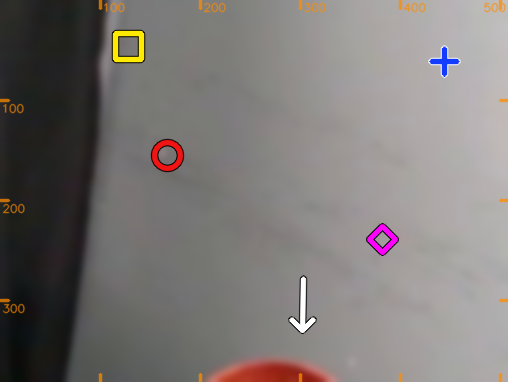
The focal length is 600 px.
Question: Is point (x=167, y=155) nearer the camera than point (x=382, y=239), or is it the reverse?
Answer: Point (x=382, y=239).

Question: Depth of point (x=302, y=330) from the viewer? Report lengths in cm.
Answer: Approx. 72.0 centimeters.

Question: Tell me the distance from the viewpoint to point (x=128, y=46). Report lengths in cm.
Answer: Approx. 79.0 centimeters.

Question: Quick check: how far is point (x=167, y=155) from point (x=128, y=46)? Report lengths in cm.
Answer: Approx. 15.2 centimeters.

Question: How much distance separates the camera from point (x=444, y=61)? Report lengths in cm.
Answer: Approx. 59.3 centimeters.

